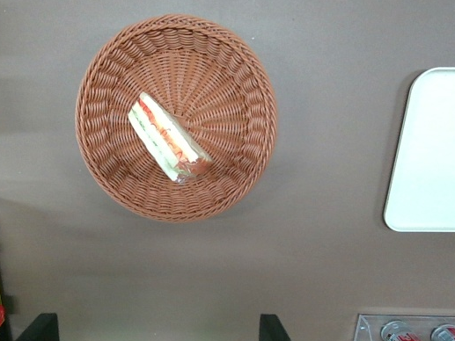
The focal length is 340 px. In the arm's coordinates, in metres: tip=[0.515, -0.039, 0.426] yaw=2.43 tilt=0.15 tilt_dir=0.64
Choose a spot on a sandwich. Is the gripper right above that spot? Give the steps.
Sandwich: at (167, 140)
Spot straight below the gripper: (184, 179)
Gap right in the image ≈ -0.022 m
Gap up in the image ≈ 0.048 m
Image right, in the arm's axes = (cos(yaw), sin(yaw)) = (cos(2.43), sin(2.43)) = (-0.757, 0.653)
Image up, in the arm's axes = (-sin(yaw), cos(yaw)) = (-0.653, -0.757)
Move = gap right * image right + gap up * image up = -0.022 * (-0.757, 0.653) + 0.048 * (-0.653, -0.757) = (-0.015, -0.051) m
Target = tip + move = (0.515, -0.039) + (-0.015, -0.051) = (0.500, -0.090) m
Distance to move = sqrt((-0.015)^2 + (-0.051)^2) = 0.053 m
Lined up (within 0.02 m)? 0.053 >= 0.02, so no
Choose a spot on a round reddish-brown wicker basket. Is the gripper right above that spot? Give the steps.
Round reddish-brown wicker basket: at (242, 78)
Spot straight below the gripper: (184, 179)
Gap right in the image ≈ 0.083 m
Gap up in the image ≈ 0.129 m
Image right, in the arm's axes = (cos(yaw), sin(yaw)) = (cos(2.43), sin(2.43)) = (-0.757, 0.653)
Image up, in the arm's axes = (-sin(yaw), cos(yaw)) = (-0.653, -0.757)
Move = gap right * image right + gap up * image up = 0.083 * (-0.757, 0.653) + 0.129 * (-0.653, -0.757) = (-0.147, -0.043) m
Target = tip + move = (0.515, -0.039) + (-0.147, -0.043) = (0.368, -0.082) m
Distance to move = sqrt((-0.147)^2 + (-0.043)^2) = 0.153 m
Lined up (within 0.02 m)? 0.153 >= 0.02, so no
